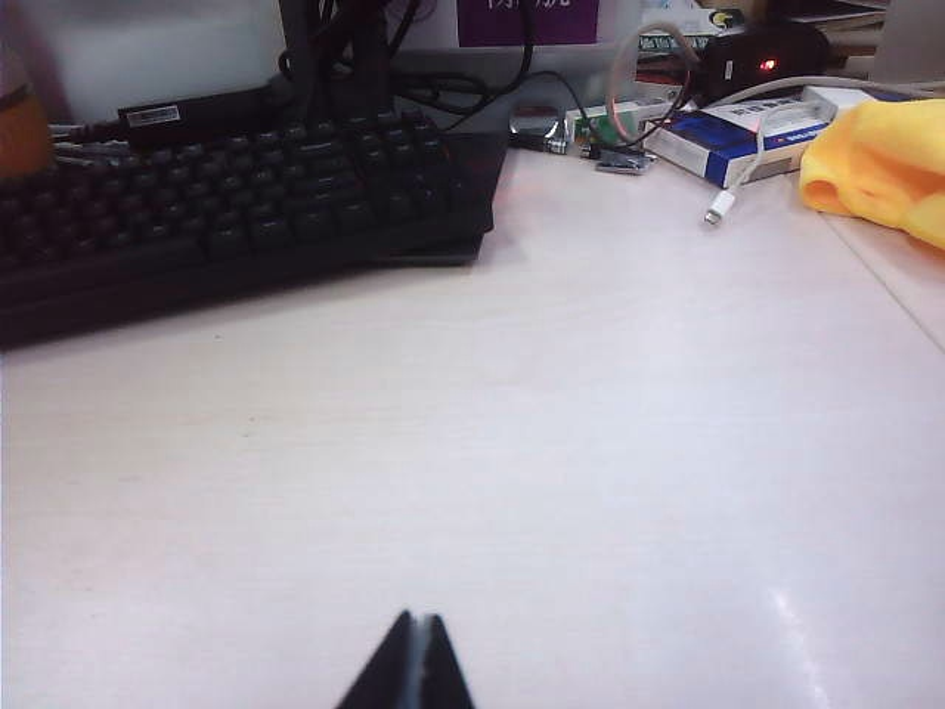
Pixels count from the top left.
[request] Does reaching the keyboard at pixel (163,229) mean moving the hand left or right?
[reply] left
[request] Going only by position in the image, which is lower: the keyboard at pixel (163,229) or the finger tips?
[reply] the finger tips
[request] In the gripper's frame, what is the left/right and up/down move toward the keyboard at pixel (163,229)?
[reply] left by 16.8 cm, down by 3.8 cm
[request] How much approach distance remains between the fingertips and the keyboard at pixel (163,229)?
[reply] 28.7 cm
